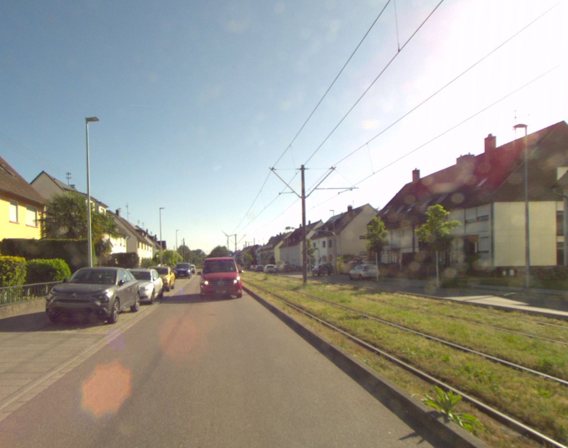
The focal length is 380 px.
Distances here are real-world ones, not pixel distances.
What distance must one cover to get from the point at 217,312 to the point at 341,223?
62.9 m

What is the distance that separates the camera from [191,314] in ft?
40.5

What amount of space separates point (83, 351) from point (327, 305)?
33.5 feet

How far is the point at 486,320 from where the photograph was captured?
11.3m

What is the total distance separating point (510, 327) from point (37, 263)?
1642 cm

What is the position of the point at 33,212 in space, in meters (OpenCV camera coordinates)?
(-17.06, -0.90, 23.45)

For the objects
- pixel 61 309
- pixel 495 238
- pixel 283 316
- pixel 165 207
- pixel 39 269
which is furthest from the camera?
pixel 165 207

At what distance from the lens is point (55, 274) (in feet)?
47.6

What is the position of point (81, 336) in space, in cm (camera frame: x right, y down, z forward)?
(-489, 266, 820)

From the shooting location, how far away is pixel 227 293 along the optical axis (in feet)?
57.1

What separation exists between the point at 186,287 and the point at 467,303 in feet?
58.8

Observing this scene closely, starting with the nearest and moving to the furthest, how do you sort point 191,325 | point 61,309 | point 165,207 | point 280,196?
point 61,309, point 191,325, point 280,196, point 165,207

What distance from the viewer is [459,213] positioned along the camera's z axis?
39258 millimetres

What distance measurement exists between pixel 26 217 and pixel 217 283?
15101 millimetres

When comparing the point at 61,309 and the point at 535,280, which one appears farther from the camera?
the point at 535,280

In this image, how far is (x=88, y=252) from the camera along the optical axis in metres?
17.0

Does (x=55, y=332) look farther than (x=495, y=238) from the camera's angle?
No

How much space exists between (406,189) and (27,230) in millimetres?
48196

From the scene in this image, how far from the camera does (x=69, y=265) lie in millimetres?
16588

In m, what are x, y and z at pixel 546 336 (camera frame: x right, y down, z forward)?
(5.47, 2.49, 9.22)

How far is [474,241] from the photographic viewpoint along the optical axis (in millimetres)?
37299

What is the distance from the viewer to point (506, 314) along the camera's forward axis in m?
12.5

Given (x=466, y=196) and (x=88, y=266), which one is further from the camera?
(x=466, y=196)
